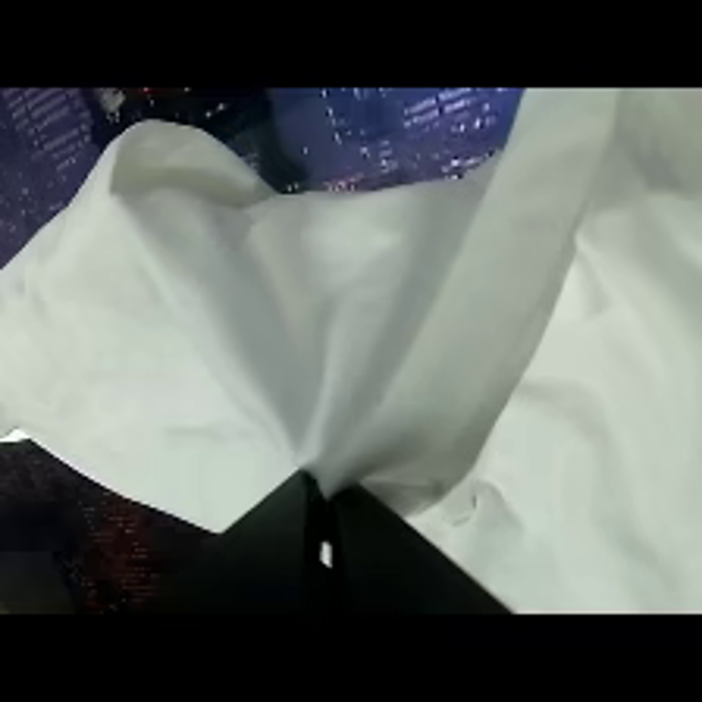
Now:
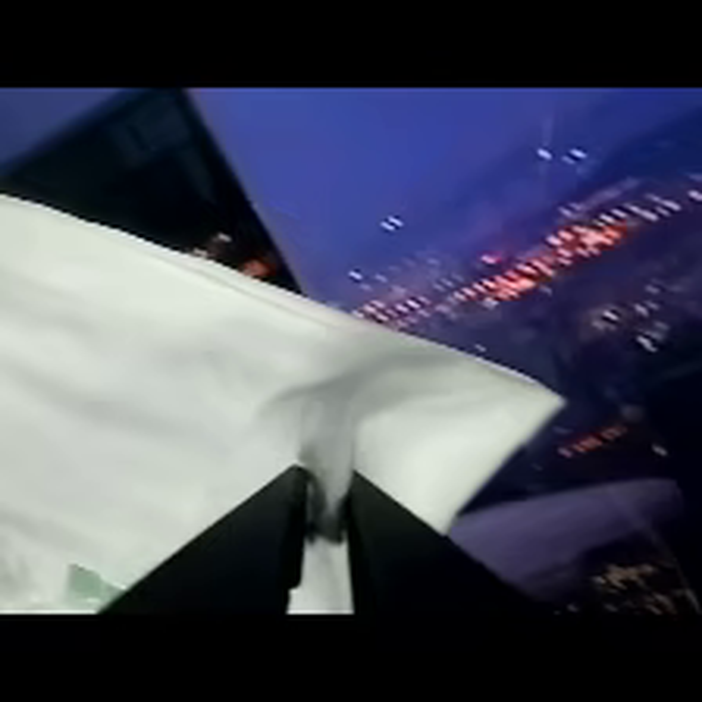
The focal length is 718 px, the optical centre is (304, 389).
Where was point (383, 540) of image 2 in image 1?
on the gripper
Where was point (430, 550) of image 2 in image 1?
on the gripper
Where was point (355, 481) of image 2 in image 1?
on the gripper
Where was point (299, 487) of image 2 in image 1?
on the gripper
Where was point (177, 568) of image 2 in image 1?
on the gripper
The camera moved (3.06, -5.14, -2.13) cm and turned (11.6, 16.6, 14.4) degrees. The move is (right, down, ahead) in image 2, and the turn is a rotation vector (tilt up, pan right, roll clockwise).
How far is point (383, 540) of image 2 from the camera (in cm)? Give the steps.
In image 1: it moves with the camera, so can't triangulate
Depth by eye ≈ 12.4 cm
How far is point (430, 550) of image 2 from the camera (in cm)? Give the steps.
In image 1: it moves with the camera, so can't triangulate
Depth by eye ≈ 12.0 cm
